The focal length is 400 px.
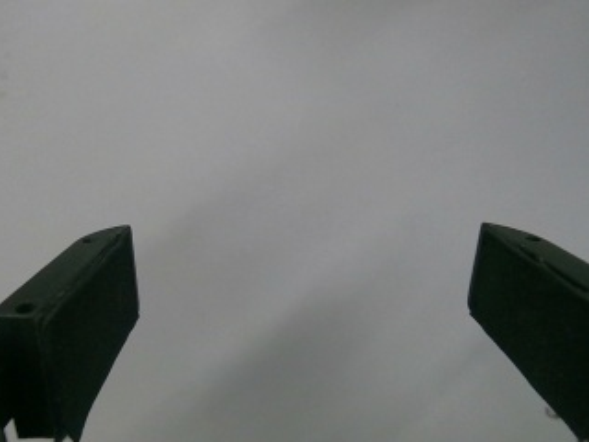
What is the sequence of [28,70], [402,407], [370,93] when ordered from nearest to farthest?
[402,407] < [370,93] < [28,70]

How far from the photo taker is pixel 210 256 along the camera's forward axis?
0.527 feet

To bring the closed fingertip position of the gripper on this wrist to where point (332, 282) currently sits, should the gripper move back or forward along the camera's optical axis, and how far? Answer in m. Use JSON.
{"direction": "forward", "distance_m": 0.037}

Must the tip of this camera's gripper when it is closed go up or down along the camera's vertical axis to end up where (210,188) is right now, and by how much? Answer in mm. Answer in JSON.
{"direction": "up", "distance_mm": 21}

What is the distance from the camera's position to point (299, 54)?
0.719ft

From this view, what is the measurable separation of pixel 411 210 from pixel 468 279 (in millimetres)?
33

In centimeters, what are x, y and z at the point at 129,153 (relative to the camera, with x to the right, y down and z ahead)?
(-8.4, -3.4, 19.6)

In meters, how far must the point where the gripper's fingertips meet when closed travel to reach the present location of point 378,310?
0.048

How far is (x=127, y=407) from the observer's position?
0.133m

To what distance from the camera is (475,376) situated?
0.129m

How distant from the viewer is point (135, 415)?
0.132 metres

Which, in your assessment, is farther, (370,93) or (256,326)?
(370,93)

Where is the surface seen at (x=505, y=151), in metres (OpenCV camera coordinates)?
(0.086, -0.028, 0.171)

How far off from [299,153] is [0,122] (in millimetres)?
184

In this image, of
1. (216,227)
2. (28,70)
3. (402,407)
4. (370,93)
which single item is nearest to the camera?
(402,407)

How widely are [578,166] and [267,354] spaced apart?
0.458 ft

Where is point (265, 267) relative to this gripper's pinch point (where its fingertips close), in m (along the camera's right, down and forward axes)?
(-0.012, 0.012, 0.043)

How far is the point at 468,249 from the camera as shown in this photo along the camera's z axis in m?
0.151

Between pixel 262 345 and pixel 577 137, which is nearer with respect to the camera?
pixel 262 345

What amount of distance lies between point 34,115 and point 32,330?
0.215 metres

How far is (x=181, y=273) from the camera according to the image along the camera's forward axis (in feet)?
0.519

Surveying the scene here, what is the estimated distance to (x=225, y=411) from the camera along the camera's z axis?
0.130 m

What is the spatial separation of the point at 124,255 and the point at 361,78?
15.7 centimetres

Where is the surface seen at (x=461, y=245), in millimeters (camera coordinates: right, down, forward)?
(61, 9, 152)

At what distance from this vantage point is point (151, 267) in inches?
6.33

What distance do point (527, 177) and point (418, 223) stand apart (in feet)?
0.155

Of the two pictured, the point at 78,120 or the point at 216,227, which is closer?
the point at 216,227
